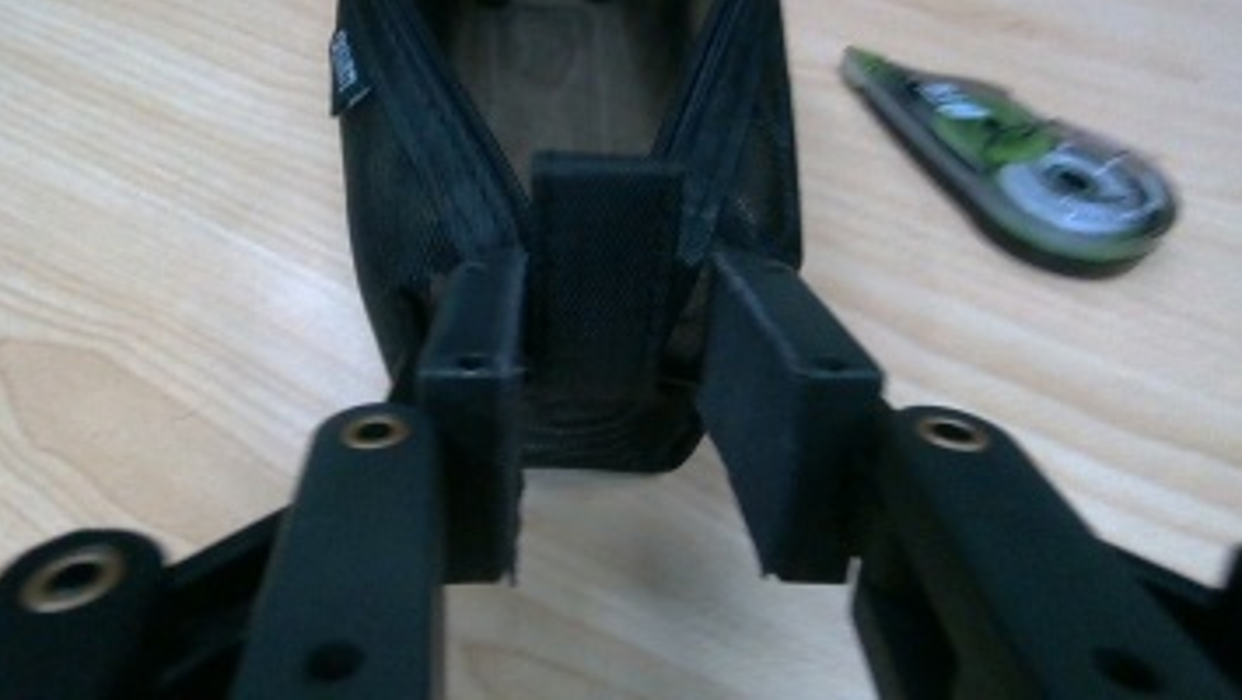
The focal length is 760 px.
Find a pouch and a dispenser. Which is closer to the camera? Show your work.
Pouch: at (572, 71), depth ≈ 24.1 cm
Dispenser: at (1030, 166), depth ≈ 20.4 cm
Comparison: 20.4 < 24.1
Closer: dispenser
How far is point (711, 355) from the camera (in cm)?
9.7
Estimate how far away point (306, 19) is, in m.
0.27
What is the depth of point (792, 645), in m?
0.13
